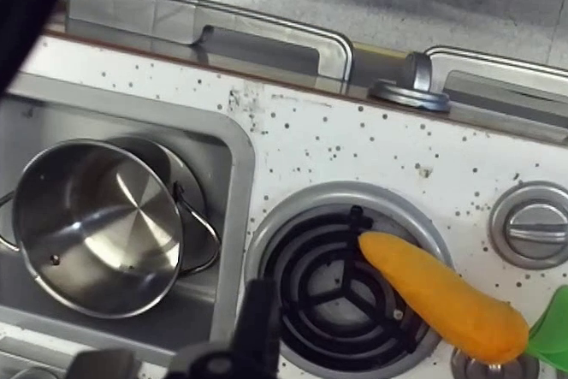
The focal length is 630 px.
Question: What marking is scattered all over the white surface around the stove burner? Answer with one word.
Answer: Dots

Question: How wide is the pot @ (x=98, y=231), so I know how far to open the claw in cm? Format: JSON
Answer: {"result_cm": 12.4}

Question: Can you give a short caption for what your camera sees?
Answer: Toy carrot on a burner beside a pot in a sink

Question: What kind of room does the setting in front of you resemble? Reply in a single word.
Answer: Kitchen

